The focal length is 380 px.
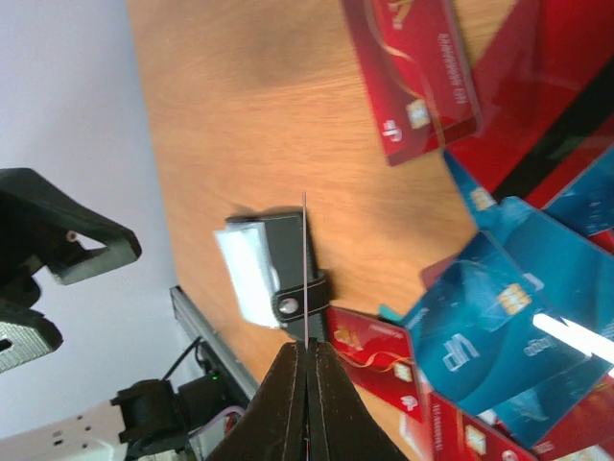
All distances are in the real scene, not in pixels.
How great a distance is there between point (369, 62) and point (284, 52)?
0.083 m

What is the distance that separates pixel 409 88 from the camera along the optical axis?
0.162 m

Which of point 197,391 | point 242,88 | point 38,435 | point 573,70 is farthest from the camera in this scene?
point 197,391

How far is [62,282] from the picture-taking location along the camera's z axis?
0.682ft

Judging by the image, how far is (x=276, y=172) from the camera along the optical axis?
0.286 meters

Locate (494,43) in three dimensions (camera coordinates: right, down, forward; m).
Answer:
(0.065, -0.063, 0.127)

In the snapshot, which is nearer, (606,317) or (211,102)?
(606,317)

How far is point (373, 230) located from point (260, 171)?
0.136 metres

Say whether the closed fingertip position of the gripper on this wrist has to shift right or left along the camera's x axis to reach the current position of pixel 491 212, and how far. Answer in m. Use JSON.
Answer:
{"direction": "right", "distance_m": 0.070}

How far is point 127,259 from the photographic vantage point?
0.184 m

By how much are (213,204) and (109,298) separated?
0.442 m

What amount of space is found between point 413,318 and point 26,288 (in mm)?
205

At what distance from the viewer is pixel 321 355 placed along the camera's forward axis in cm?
8.2

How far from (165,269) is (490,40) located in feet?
2.500

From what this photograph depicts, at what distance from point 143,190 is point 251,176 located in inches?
18.85

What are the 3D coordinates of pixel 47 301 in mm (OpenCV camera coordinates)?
(-465, 133, 677)

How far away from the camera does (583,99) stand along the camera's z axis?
108 mm

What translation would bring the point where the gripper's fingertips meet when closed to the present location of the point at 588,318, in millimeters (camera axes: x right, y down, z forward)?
(88, -6, 21)

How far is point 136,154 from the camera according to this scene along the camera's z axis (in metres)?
0.702

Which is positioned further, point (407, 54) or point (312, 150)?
point (312, 150)

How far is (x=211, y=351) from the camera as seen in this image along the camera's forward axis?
0.590m

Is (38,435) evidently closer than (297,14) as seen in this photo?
No

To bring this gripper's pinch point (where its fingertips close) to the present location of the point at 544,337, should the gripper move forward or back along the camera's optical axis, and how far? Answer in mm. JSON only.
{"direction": "forward", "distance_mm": 34}

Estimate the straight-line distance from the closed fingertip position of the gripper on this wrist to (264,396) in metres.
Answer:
0.031

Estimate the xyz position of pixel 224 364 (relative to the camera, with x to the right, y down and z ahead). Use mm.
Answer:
(-116, 198, 545)

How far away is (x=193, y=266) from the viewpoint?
0.589 meters

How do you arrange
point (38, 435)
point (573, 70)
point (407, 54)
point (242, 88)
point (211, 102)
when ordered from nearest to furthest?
point (573, 70)
point (407, 54)
point (242, 88)
point (211, 102)
point (38, 435)
